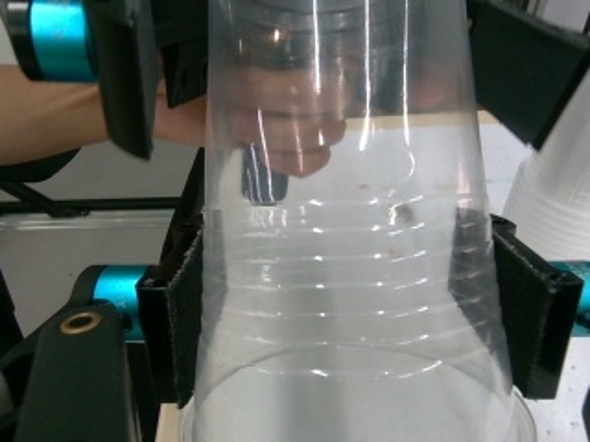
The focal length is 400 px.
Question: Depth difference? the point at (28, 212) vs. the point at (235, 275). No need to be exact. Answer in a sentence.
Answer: Along the optical axis, the point at (28, 212) is offset behind the point at (235, 275) by 58 in.

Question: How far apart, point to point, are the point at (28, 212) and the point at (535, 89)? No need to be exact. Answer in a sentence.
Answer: The point at (28, 212) and the point at (535, 89) sit about 72 in from each other.

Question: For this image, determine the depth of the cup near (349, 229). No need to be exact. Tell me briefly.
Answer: The cup near (349, 229) sits 3 in from the camera.

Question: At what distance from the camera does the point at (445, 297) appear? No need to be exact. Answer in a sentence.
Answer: The camera sees the point at (445, 297) at a depth of 3 in.

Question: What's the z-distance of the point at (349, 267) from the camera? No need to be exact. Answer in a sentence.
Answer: The point at (349, 267) appears at a camera distance of 3 in.

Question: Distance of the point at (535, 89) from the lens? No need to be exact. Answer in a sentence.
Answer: The point at (535, 89) appears at a camera distance of 4 in.

